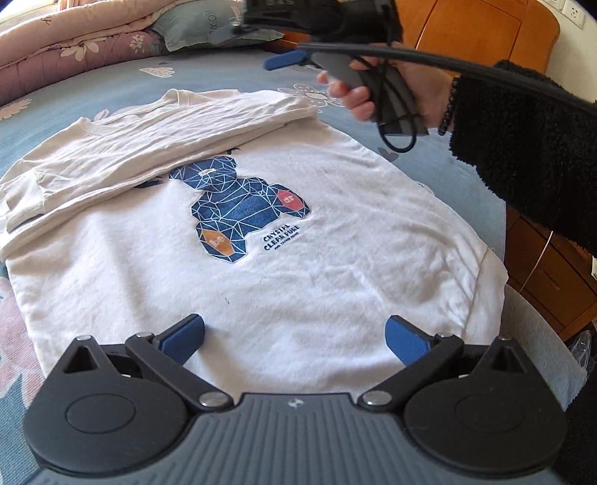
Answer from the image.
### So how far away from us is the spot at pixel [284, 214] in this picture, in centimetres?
23.5 centimeters

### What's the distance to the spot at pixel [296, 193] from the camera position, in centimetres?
25.7 centimeters

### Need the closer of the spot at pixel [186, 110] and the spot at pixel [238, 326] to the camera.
the spot at pixel [238, 326]

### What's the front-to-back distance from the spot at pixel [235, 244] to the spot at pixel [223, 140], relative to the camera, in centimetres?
8.2 centimeters

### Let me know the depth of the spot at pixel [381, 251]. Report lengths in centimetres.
23.3 centimeters

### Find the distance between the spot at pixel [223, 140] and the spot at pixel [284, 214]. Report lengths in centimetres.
12.5 centimeters

